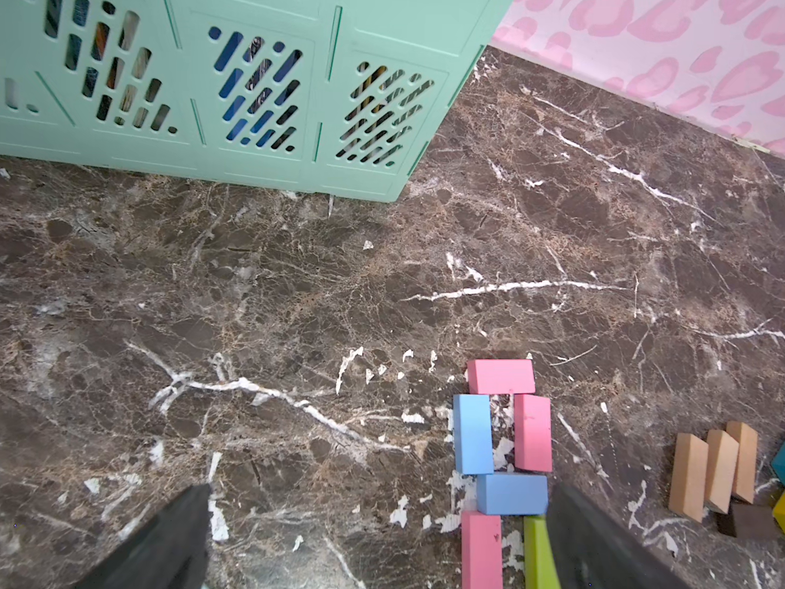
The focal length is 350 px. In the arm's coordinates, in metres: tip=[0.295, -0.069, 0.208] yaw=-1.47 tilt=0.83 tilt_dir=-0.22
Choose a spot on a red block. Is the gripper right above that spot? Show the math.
Red block: at (481, 526)
Going straight down, the gripper lands at: (300, 452)
Gap right in the image ≈ 0.144 m
Gap up in the image ≈ -0.055 m
Image right, in the arm's axes = (cos(yaw), sin(yaw)) = (cos(-1.47), sin(-1.47)) = (0.101, -0.995)
Image up, in the arm's axes = (-sin(yaw), cos(yaw)) = (0.995, 0.101)
Move = gap right × image right + gap up × image up = 0.144 × (0.101, -0.995) + (-0.055) × (0.995, 0.101) = (-0.040, -0.149) m
Goal = tip + move = (0.295, -0.069) + (-0.040, -0.149) = (0.255, -0.218) m
Distance to move = √((-0.040)² + (-0.149)²) = 0.154 m
Lined up (within 0.02 m)? 0.154 ≥ 0.02, so no
